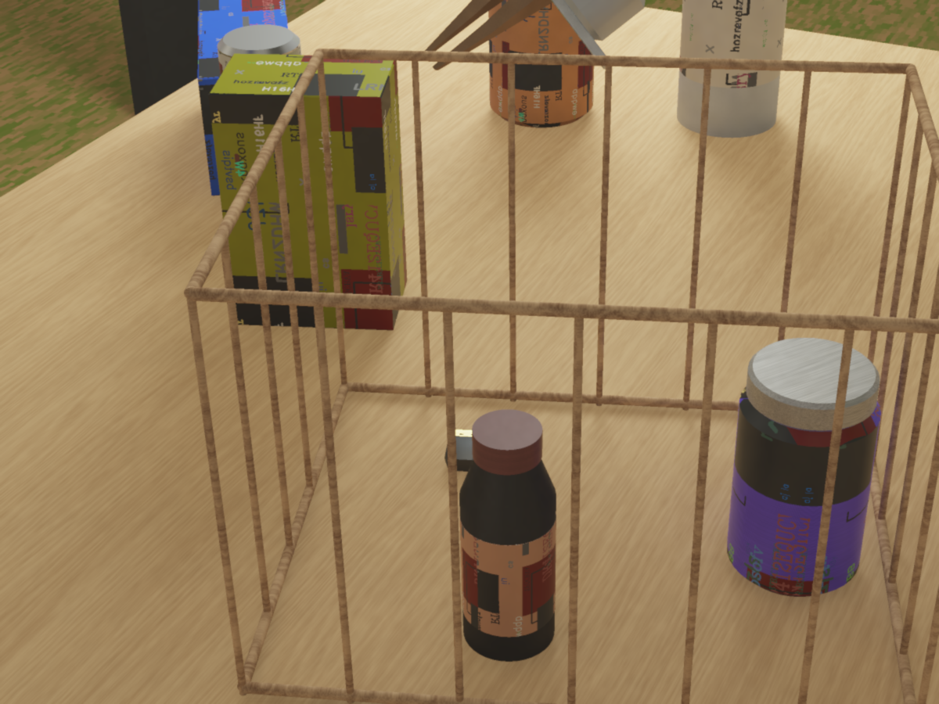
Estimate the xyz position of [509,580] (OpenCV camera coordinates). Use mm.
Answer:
(18, 99, 682)

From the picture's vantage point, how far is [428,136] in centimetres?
119.1

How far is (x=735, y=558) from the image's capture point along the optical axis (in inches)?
29.39

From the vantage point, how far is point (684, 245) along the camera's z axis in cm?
103.7

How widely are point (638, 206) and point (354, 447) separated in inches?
13.12

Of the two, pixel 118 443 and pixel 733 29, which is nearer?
pixel 118 443

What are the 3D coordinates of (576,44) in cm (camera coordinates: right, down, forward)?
(7.9, -22.8, 116.7)

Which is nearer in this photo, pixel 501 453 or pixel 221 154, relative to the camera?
pixel 501 453

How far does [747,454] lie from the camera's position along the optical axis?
712 mm

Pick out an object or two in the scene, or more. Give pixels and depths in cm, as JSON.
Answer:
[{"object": "bottle", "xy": [508, 540], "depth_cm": 67.0}]

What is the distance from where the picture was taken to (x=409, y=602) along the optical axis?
74.3 centimetres

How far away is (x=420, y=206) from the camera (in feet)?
2.708

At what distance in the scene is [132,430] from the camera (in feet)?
2.848

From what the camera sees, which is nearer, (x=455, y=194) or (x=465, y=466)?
(x=465, y=466)

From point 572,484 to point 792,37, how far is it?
841mm

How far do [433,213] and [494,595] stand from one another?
1.462 ft

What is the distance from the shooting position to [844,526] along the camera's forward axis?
71.5 cm

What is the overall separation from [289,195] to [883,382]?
1.152 ft
